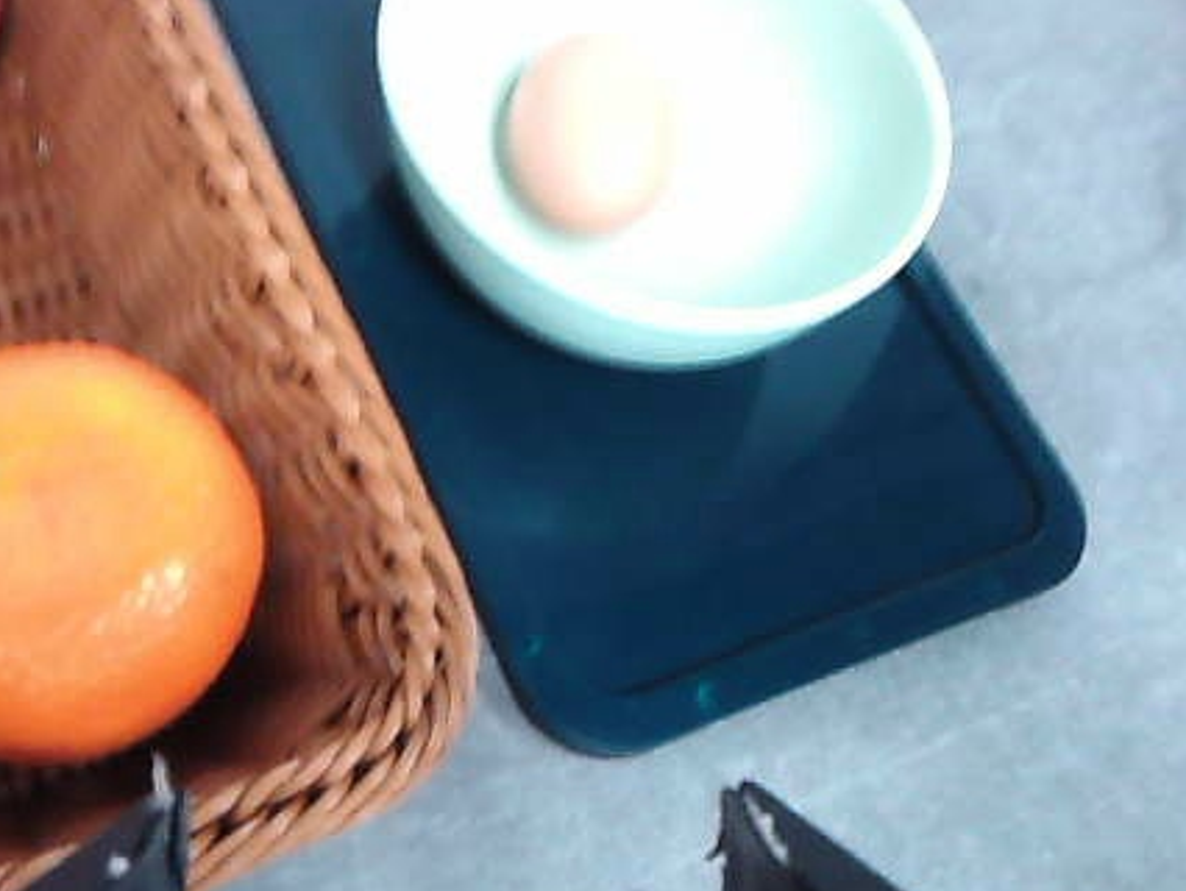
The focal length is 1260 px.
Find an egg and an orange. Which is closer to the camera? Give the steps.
Egg: pixel (588, 107), depth: about 33.4 cm
Orange: pixel (45, 530), depth: about 21.0 cm
Comparison: 21.0 < 33.4
Closer to the camera: orange
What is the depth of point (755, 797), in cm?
12.5
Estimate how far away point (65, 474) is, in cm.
21.4
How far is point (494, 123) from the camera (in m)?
0.345
